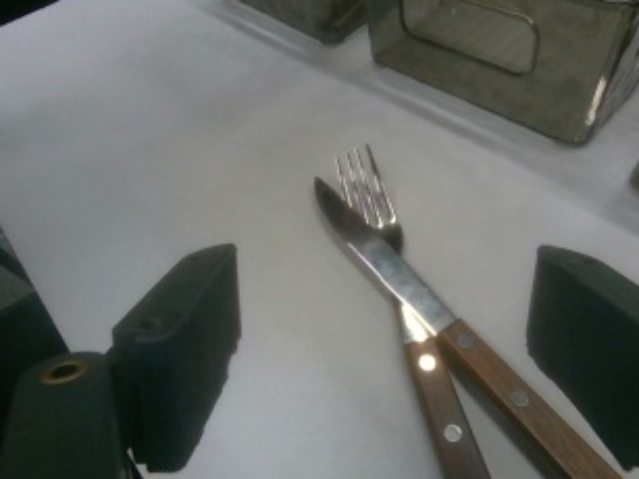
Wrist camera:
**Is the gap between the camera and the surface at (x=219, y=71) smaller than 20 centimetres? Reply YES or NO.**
NO

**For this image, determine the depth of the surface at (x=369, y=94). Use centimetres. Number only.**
28.7

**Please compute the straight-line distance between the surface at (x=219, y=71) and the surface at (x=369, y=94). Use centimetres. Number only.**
11.8

